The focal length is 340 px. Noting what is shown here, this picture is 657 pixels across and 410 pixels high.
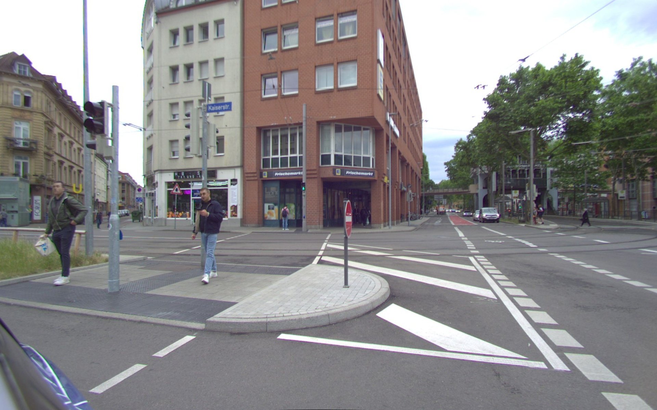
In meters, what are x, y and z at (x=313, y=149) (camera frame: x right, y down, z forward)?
(-0.67, -3.66, 23.44)

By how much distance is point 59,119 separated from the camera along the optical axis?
4461 cm

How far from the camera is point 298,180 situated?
84.6 feet

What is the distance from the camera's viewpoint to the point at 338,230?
23672 millimetres

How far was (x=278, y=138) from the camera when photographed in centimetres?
2900

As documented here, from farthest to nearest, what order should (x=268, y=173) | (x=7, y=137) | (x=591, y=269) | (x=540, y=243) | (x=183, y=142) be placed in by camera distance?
1. (x=7, y=137)
2. (x=183, y=142)
3. (x=268, y=173)
4. (x=540, y=243)
5. (x=591, y=269)

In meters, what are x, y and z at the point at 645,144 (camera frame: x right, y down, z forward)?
(33.43, -5.98, 35.38)

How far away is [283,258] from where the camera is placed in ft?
32.4

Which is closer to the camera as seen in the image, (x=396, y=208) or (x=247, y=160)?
(x=247, y=160)

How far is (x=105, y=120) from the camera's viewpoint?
5597 mm

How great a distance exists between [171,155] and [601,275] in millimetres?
28220

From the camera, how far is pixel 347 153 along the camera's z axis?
2464 centimetres

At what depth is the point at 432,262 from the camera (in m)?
8.86

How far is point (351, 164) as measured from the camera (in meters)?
24.4

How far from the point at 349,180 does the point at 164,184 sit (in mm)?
15116

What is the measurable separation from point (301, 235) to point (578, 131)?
27.2 meters

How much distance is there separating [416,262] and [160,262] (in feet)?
22.0

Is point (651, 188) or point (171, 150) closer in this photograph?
point (171, 150)

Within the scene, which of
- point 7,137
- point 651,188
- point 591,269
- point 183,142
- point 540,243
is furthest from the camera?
point 651,188

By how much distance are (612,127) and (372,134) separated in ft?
95.7

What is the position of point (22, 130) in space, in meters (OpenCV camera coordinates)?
(-32.36, -7.66, 36.73)

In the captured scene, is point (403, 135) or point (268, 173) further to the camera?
point (403, 135)

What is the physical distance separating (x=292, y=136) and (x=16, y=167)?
37699 millimetres
